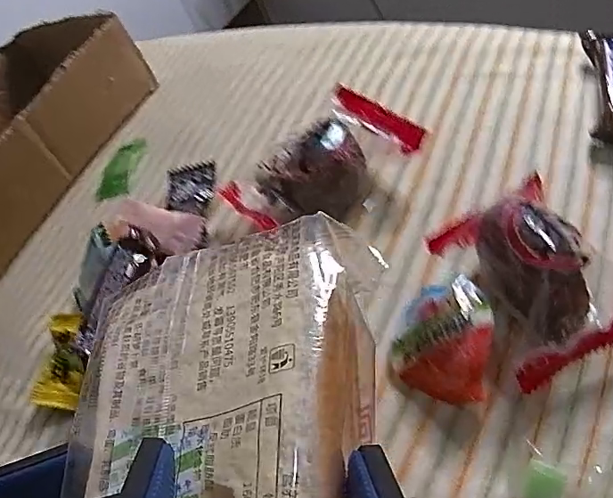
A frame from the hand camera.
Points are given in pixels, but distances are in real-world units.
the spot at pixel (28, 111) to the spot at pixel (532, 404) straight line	292 millimeters
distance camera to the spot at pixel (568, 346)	159 millimeters
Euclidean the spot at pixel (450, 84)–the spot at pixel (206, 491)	233 millimeters
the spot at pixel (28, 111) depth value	283 millimeters
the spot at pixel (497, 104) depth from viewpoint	253 millimeters
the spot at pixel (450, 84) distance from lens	271 millimeters
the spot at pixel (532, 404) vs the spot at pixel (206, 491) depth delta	51 millimeters
